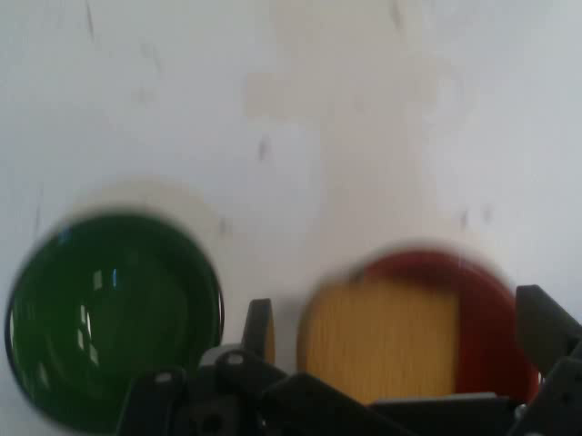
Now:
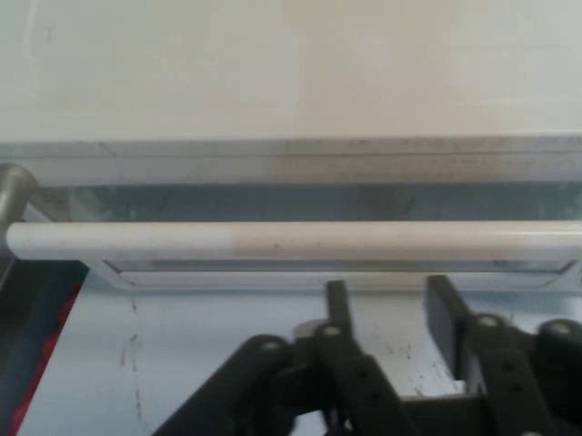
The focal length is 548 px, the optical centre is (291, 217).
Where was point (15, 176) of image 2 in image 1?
out of view
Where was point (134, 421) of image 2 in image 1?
[85, 39]
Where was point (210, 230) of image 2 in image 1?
out of view
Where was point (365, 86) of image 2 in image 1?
out of view
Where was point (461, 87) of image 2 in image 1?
out of view
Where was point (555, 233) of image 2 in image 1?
out of view
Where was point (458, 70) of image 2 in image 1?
out of view
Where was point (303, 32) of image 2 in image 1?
out of view
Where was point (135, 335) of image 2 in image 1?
out of view
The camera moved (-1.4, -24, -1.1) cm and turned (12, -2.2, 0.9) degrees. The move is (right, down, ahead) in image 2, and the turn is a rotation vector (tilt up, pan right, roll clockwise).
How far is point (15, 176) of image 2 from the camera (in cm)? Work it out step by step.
Match in image 1: out of view, so can't triangulate
Depth by eye: about 30.2 cm
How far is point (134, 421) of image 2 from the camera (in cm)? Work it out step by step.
Match in image 1: (85, 39)
Lens distortion: small
Without the rotation = (85, 39) rotated by (-12, 2.2, -0.9) degrees = (115, 164)
Parallax in y = 164 - 421 = -257 px
Pixels from centre = 164 - 217 = -53 px
Depth = (focal length * move down - pixels from centre * move ahead) / parallax = (548 * (-24) - (-53) * (-1.1)) / (-257) = (-13152 - 58.3) / (-257) = -13210.3 / (-257) = 51.4 cm
